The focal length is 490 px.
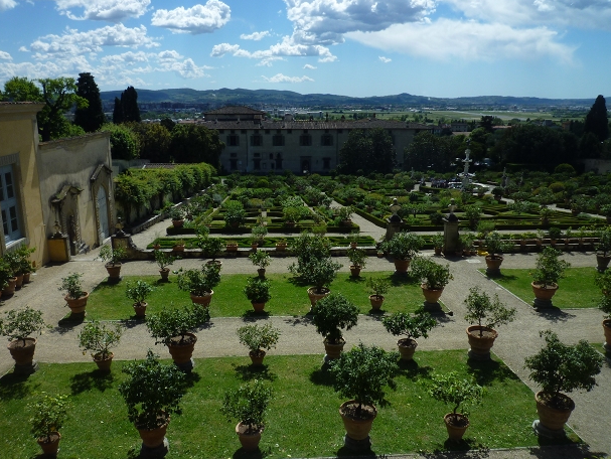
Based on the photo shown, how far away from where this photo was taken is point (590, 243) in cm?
2586

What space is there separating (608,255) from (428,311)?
38.0ft

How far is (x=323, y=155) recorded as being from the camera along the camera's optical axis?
71.0 meters

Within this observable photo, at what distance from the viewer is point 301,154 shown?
70.9 metres

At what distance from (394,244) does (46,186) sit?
52.6 ft

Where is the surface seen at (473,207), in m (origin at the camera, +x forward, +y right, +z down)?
(34.29, 11.80, -1.52)

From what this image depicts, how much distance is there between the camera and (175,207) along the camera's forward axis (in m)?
36.4

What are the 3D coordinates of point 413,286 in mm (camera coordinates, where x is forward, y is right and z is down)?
(19856, 4381, 2313)

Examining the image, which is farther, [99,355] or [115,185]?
[115,185]

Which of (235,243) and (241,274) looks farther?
(235,243)

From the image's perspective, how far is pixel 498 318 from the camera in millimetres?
13405

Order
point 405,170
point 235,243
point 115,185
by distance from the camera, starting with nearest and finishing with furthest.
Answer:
point 235,243, point 115,185, point 405,170

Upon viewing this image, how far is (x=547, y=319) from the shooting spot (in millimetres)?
16414

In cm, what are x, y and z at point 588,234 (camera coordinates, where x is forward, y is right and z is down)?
(2677, 1549, 25)

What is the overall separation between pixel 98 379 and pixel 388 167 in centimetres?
5432

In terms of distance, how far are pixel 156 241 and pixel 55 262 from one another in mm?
5074

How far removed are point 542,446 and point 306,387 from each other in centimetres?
519

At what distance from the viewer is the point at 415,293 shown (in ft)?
62.2

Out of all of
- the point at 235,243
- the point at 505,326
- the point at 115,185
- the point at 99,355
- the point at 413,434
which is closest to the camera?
the point at 413,434

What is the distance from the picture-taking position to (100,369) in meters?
12.5

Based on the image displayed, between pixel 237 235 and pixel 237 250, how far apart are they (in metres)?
5.49

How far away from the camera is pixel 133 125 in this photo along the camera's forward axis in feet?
192

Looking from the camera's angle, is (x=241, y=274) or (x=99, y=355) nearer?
(x=99, y=355)
